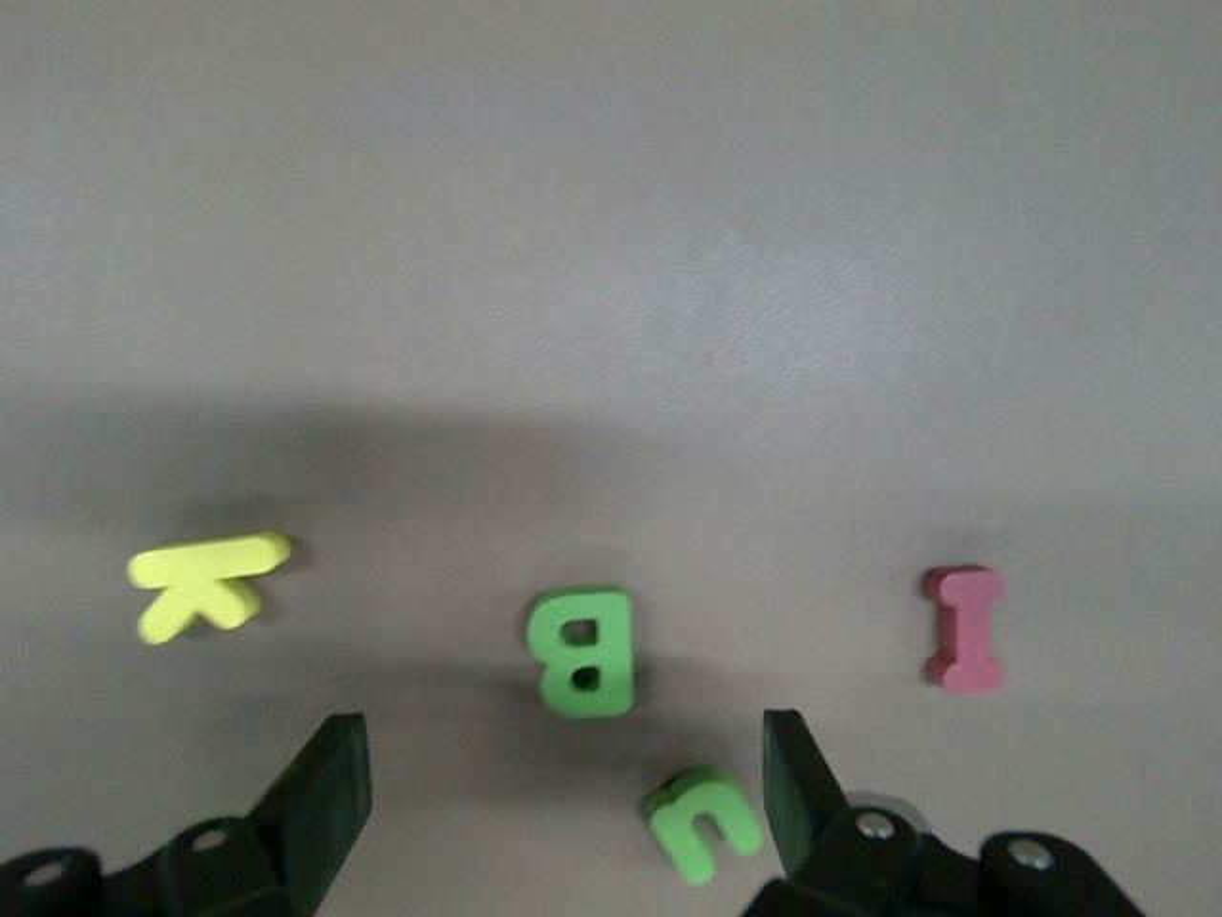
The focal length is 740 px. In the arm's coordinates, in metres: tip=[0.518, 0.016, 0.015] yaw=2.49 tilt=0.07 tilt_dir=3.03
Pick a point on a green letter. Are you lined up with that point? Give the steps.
Green letter: at (579, 631)
Spot straight below the gripper: (566, 700)
Error right in the image ≈ 0.003 m
Error up in the image ≈ 0.015 m
Image right, in the arm's axes = (cos(yaw), sin(yaw)) = (cos(2.49), sin(2.49)) = (-0.795, 0.606)
Image up, in the arm's axes = (-sin(yaw), cos(yaw)) = (-0.606, -0.795)
Move = error right × image right + error up × image up = 0.003 × (-0.795, 0.606) + 0.015 × (-0.606, -0.795) = (-0.011, -0.010) m
Target = tip + move = (0.518, 0.016) + (-0.011, -0.010) = (0.507, 0.006) m
Length of the move = √((-0.011)² + (-0.010)²) = 0.015 m
Lined up (within 0.02 m)? 0.015 < 0.02, so yes
